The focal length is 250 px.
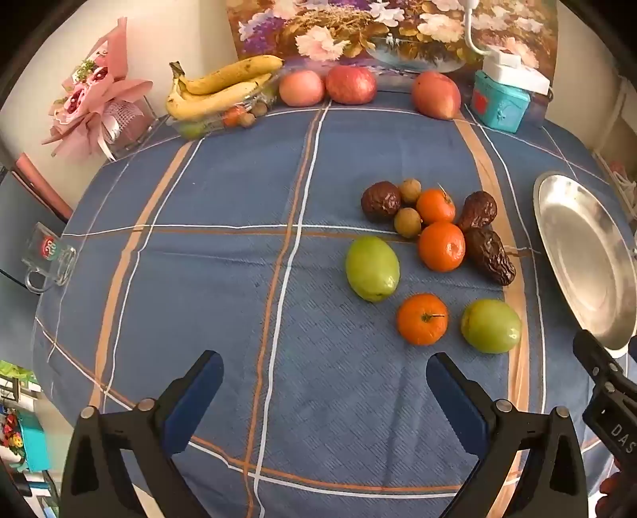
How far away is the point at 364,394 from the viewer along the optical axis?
154 millimetres

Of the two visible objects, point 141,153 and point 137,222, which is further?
point 141,153

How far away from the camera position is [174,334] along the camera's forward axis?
18.8cm

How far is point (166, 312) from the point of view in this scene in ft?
0.647

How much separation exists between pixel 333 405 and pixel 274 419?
1.74 inches

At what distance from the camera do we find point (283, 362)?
169mm

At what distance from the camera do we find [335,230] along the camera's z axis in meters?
0.207

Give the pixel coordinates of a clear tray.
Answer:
(217,122)

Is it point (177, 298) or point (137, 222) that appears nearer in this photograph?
point (177, 298)

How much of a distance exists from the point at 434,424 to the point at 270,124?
1.276 ft

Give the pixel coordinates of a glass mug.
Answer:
[49,259]

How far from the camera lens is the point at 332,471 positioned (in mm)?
132

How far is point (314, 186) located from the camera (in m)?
0.231

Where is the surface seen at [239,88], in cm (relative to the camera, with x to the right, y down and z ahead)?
(-11.8, -27.3, 25.5)

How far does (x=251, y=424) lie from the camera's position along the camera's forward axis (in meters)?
0.152

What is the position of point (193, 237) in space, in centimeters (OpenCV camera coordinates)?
(-13.4, -4.4, 22.7)

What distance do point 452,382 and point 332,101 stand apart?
0.390 meters

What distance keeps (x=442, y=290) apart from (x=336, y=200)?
124mm

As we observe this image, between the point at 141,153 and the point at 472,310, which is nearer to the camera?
the point at 472,310
